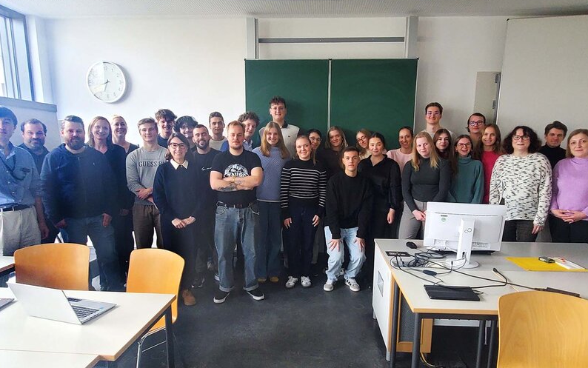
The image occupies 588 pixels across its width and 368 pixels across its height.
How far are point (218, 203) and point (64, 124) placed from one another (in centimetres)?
150

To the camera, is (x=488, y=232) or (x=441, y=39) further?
(x=441, y=39)

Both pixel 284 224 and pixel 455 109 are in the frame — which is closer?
pixel 284 224

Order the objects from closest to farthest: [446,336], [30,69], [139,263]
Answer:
[139,263] → [446,336] → [30,69]

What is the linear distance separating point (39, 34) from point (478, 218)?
560 centimetres

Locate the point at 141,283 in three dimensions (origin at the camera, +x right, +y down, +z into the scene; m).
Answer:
(-1.01, 0.65, 2.02)

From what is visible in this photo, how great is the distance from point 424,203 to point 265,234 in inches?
64.6

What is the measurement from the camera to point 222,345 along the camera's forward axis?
239 cm

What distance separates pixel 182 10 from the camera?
3.92 metres

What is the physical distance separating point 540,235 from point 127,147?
4.60m

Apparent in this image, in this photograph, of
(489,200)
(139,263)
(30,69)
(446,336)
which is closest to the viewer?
(139,263)

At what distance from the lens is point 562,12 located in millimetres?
4036

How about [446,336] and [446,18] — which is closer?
[446,336]

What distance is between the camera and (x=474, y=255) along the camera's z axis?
7.69 feet

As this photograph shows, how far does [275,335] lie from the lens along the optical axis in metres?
2.52

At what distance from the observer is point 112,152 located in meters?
2.96

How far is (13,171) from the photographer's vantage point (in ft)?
8.15

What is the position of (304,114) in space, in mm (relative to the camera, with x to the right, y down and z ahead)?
(141, -945, 4200)

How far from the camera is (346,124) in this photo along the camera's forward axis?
4.21m

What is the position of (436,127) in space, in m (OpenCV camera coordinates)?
(1.79, -0.71, 3.96)

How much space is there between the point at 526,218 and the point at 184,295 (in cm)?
333

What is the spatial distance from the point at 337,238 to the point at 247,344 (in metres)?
1.27

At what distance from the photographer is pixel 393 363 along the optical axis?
2.16 metres
